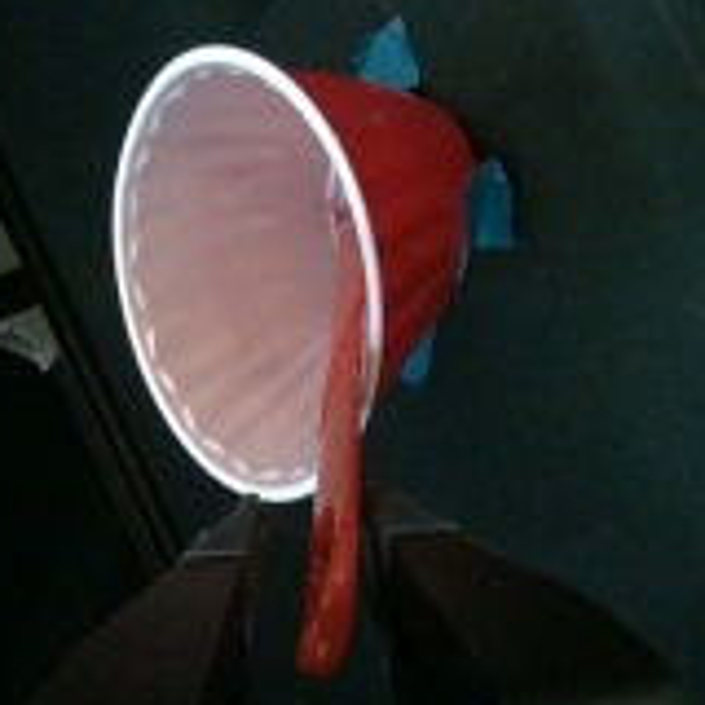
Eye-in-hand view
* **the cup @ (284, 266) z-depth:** 26.5 cm
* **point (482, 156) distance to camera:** 25.8 cm
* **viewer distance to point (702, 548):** 24.8 cm
